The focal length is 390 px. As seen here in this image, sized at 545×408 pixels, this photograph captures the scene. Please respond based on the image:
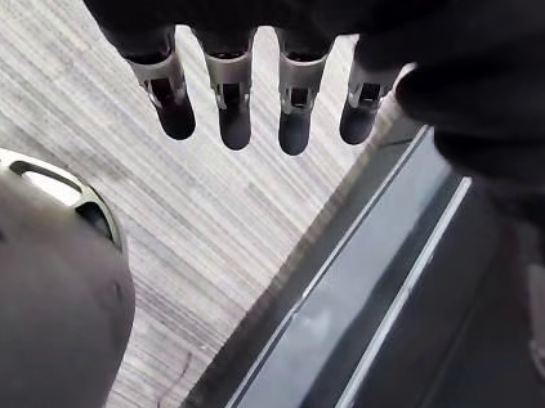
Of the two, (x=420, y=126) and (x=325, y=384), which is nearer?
(x=325, y=384)

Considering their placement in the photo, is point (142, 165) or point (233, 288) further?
point (233, 288)

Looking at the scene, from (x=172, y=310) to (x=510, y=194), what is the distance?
592 millimetres

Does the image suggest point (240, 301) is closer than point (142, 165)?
No

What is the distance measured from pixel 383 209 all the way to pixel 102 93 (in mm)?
455

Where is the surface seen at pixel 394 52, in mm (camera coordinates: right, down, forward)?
(21, -26, 69)

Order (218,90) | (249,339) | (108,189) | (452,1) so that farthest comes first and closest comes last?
(249,339) > (108,189) > (218,90) > (452,1)

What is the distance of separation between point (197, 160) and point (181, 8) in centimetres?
55.8

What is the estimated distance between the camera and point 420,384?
2.119 feet

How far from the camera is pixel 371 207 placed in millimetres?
630

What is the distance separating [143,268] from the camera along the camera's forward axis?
58.4 centimetres

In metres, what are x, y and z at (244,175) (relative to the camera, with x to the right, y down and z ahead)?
(-0.046, -0.046, 0.669)

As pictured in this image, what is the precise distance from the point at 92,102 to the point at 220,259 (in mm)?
294

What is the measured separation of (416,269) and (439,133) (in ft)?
2.075

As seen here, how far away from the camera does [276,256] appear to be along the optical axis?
69.0cm

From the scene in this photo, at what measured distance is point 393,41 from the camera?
0.067m

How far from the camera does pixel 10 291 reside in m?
0.162

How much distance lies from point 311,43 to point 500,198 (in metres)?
0.066

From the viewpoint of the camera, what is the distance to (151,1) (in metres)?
0.082

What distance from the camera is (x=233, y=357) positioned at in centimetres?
63.1

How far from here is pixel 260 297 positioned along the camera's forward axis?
672 millimetres

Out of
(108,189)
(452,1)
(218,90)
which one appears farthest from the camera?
(108,189)

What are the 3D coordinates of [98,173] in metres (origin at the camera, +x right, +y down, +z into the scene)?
(-0.243, -0.042, 0.563)
